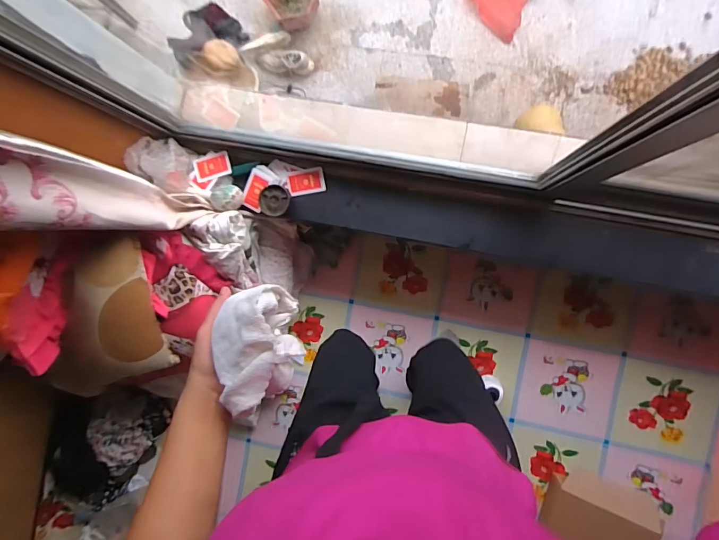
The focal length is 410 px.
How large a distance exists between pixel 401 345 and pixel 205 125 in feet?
2.677

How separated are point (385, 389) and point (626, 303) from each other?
2.470 ft

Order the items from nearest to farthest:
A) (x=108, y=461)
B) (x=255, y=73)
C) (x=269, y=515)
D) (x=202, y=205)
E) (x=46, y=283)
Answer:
(x=269, y=515) → (x=46, y=283) → (x=202, y=205) → (x=108, y=461) → (x=255, y=73)

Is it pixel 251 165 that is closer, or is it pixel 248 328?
pixel 248 328

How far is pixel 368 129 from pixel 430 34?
1135mm

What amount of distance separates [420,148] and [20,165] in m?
0.789

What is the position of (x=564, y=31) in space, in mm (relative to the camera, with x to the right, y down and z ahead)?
(952, -1107, 1921)

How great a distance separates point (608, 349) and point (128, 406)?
138.4 cm

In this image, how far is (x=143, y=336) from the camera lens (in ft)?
2.907

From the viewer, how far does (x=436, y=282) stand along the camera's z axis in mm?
1271

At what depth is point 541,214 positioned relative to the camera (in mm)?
992

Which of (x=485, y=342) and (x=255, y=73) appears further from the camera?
(x=255, y=73)

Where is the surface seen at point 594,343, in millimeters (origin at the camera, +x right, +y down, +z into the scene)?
(694, 216, 1220)

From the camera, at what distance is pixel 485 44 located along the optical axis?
1833 millimetres

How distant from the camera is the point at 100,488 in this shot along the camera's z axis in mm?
1100

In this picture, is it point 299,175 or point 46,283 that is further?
point 299,175

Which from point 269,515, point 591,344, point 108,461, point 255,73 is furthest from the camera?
point 255,73

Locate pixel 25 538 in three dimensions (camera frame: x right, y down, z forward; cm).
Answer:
(-81.0, 65.0, 100.1)

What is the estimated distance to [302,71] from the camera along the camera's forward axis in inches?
72.88

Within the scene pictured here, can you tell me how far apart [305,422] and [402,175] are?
23.50 inches

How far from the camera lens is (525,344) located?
4.049 ft

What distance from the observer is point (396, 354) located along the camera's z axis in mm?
1274

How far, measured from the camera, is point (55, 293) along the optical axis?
82.6 cm
